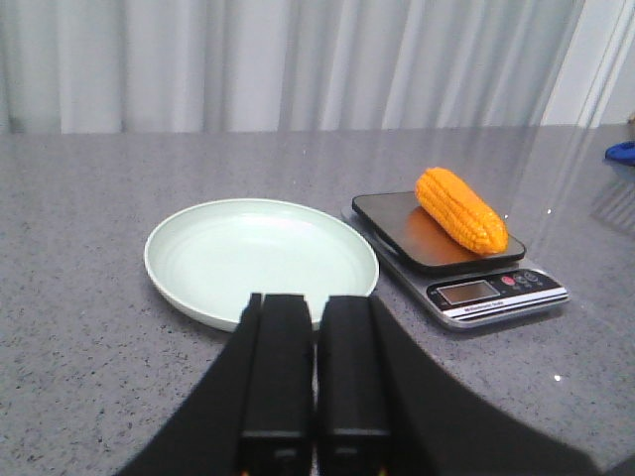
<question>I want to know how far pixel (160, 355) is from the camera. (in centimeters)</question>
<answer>33</answer>
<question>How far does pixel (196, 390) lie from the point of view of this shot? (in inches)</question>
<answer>3</answer>
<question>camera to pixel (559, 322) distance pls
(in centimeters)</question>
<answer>43</answer>
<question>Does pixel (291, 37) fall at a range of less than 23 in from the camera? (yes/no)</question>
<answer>No</answer>
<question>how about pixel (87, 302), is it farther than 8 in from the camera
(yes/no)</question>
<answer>Yes</answer>
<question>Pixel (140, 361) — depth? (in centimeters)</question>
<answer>33</answer>
